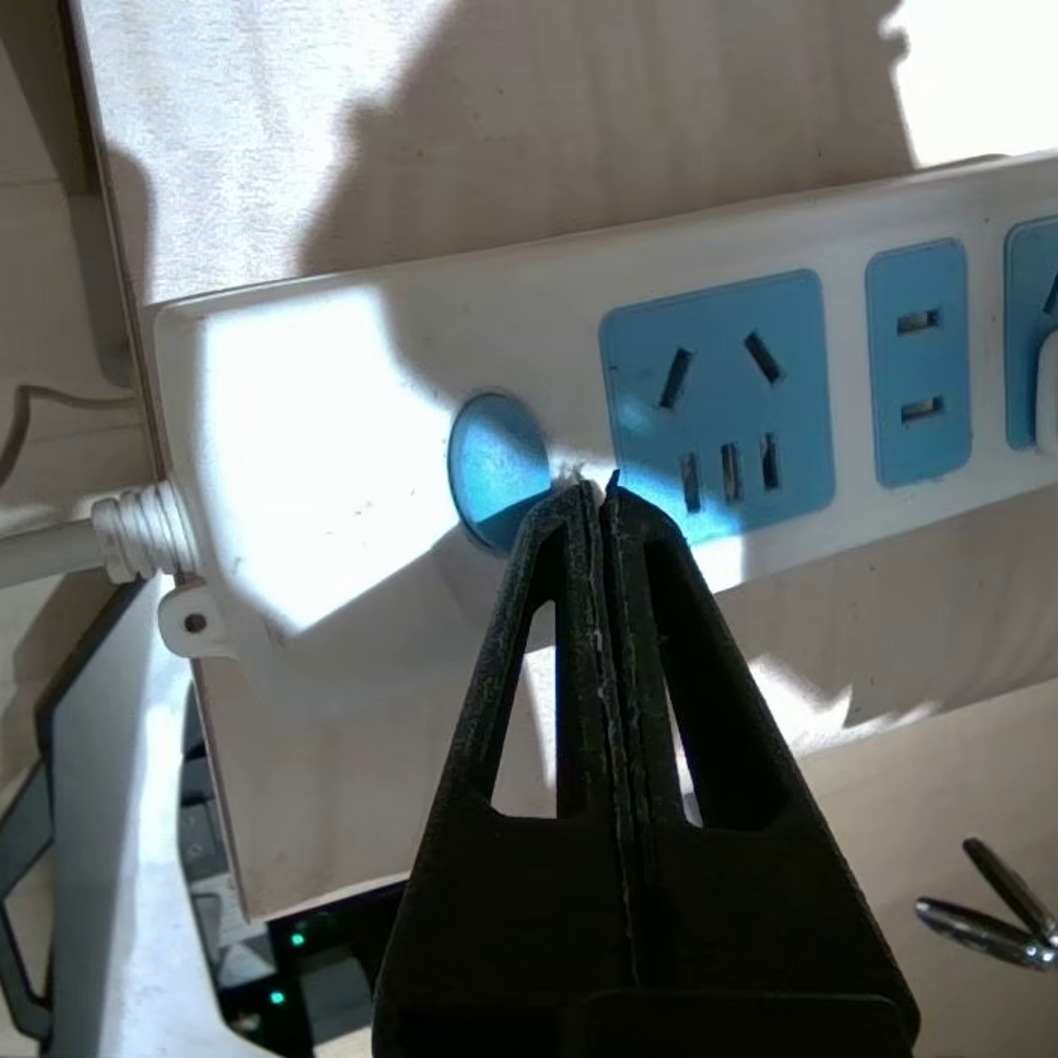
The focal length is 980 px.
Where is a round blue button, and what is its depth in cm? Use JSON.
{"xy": [500, 465], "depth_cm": 12.8}
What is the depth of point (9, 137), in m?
0.770
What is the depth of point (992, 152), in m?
0.176
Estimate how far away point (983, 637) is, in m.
0.211
